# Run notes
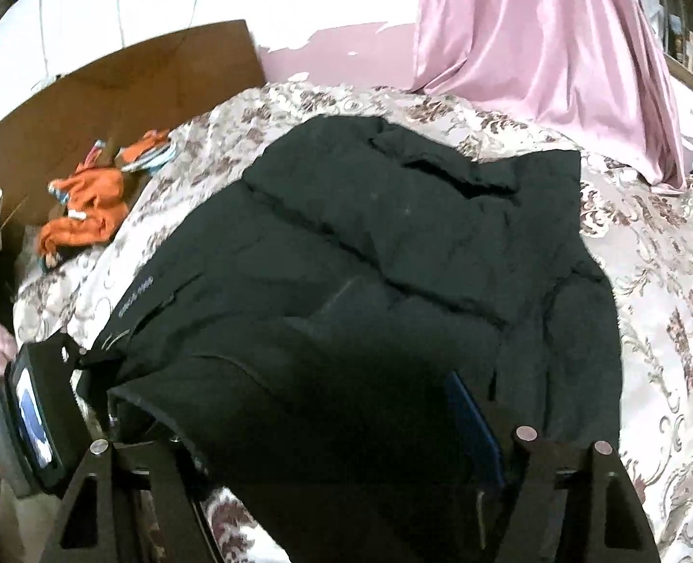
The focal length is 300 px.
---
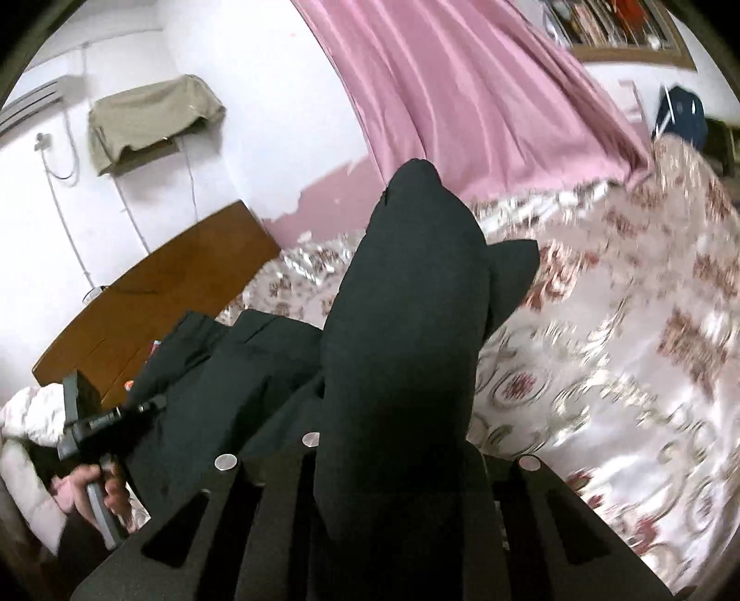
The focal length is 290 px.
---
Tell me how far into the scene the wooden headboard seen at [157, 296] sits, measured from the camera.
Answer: 99.2 cm
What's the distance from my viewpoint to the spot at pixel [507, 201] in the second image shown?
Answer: 80.5 cm
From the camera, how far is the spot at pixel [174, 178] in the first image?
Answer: 64.4 cm
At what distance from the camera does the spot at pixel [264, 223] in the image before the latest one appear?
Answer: 33.6 cm
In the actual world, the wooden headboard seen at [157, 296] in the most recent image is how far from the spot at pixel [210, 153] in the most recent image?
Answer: 97.1 cm
